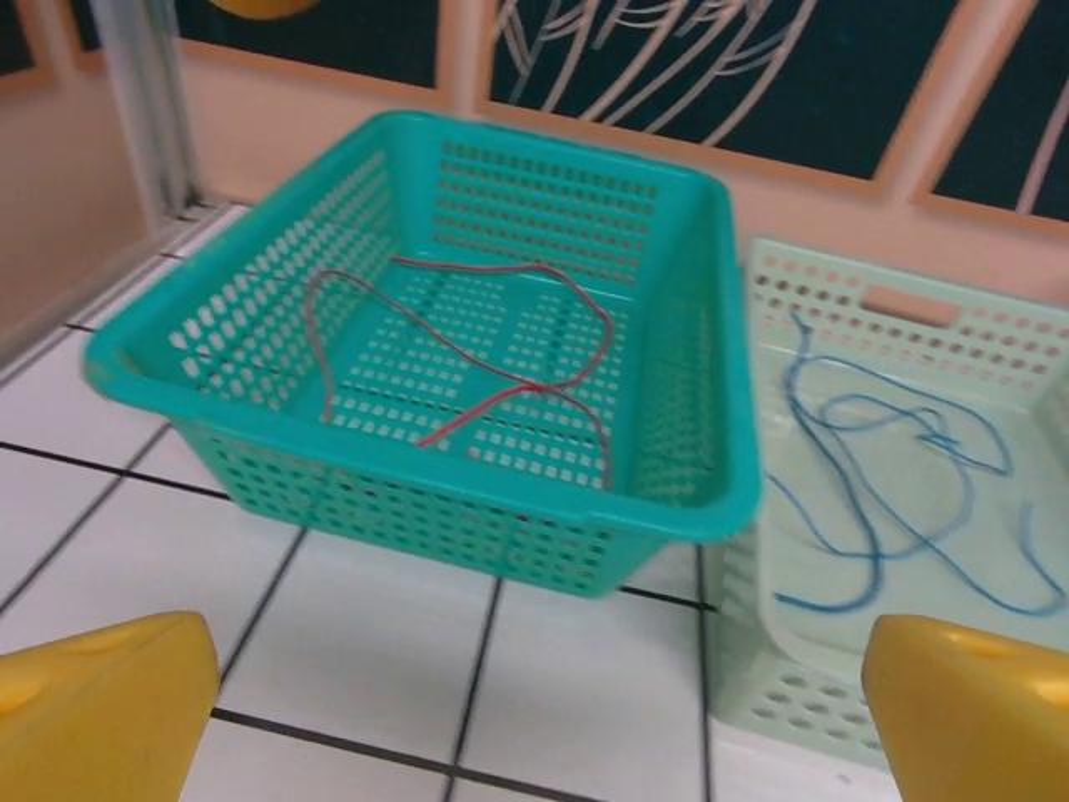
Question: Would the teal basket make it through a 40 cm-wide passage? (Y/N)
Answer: Y

